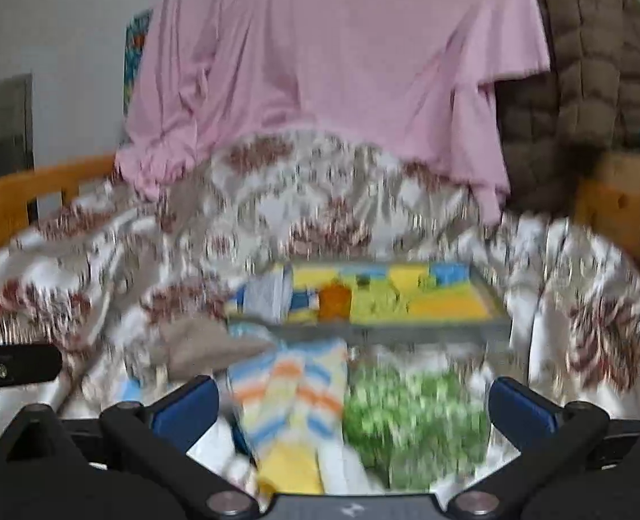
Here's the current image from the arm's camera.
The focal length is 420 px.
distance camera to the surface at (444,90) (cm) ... 110.8
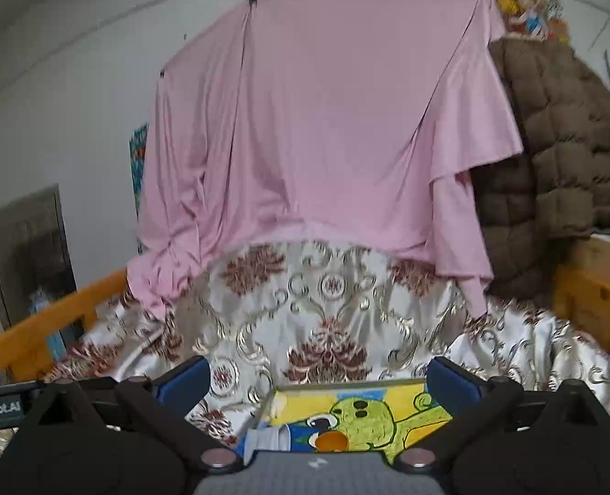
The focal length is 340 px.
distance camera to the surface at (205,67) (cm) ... 109.2
